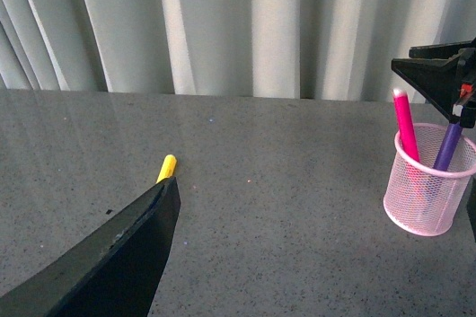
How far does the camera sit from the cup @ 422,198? 376 mm
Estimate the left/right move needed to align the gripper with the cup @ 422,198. right 134 mm
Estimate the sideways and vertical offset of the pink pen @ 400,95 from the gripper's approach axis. right 105 mm / down 92 mm
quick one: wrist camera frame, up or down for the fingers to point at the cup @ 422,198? down
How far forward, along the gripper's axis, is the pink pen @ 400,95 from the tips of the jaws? 244 mm
